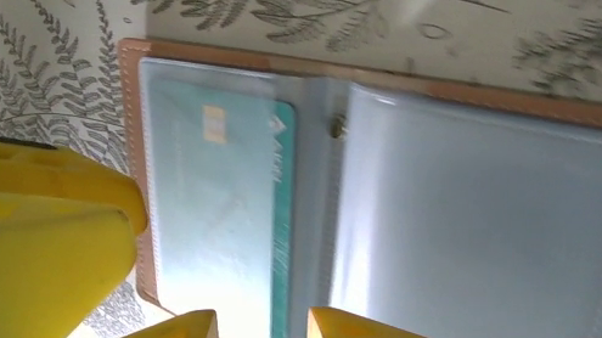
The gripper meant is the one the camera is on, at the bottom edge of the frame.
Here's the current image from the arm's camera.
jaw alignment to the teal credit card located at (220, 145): 1.1 centimetres to the left, then 1.5 centimetres up
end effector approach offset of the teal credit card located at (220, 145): 5.5 centimetres
